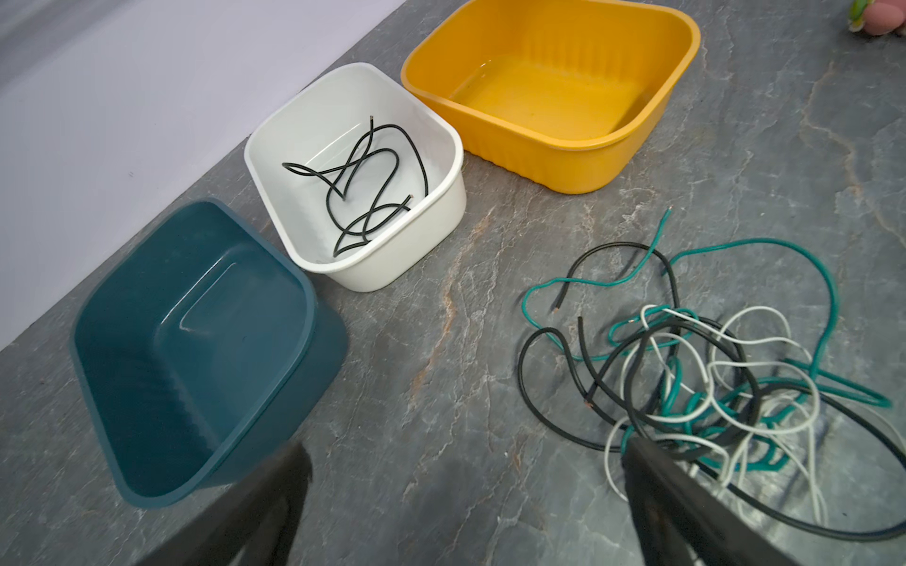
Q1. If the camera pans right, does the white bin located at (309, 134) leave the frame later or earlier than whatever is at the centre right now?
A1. earlier

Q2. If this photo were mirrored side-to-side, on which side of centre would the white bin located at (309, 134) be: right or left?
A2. right

